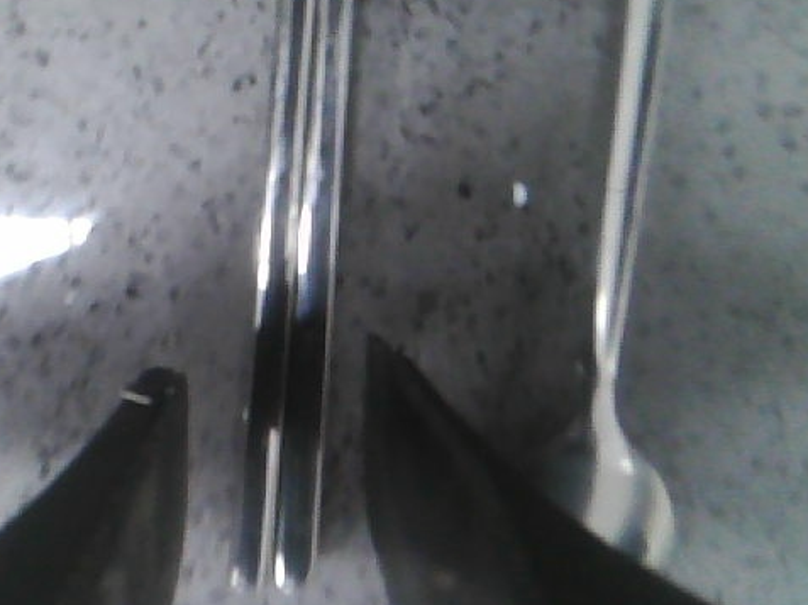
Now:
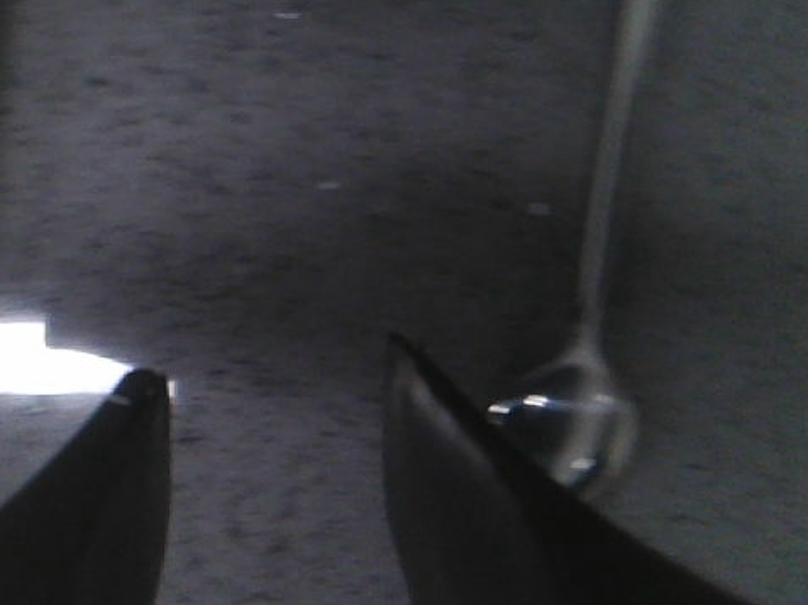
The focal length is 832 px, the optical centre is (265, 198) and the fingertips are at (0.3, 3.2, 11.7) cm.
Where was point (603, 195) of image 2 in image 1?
[622, 170]
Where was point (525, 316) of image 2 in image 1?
[508, 358]
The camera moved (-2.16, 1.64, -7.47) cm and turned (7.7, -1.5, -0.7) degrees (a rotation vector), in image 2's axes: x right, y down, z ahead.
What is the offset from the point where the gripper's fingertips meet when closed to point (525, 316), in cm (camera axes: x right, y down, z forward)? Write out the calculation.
In image 1: (508, 358)
Lens distortion: small
With the camera's turn undone = (508, 358) rotated by (-7.7, 1.5, 0.7) degrees = (538, 483)
Parallax in y = 483 - 316 = 167 px
Pixels from centre = 483 - 198 = 285 px
Depth = (focal length * move down - pixels from centre * move ahead) / parallax = (832 * 1.64 - 285 * (-7.47)) / 167 = (1364.48 - (-2128.95)) / 167 = 3493.43 / 167 = 20.9 cm
Right of the camera = (x - centre x) * depth / focal length = (525 - 265) * 20.9 / 832 = 6.5 cm
Down from the camera = (y - centre y) * depth / focal length = (316 - 198) * 20.9 / 832 = 3.0 cm
Offset = (right, down, depth) - fingertips = (6.5, 3.0, 20.9) - (0.3, 3.2, 11.7) = (6.2, -0.2, 9.2) cm
If I closed now, would that point be between the fingertips? no
